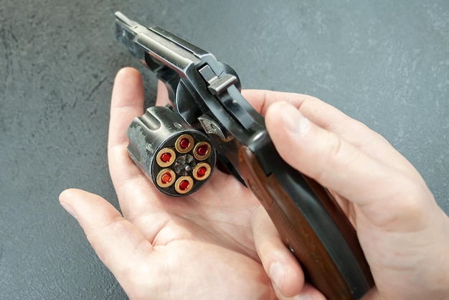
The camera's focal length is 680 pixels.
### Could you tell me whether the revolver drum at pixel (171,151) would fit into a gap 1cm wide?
no

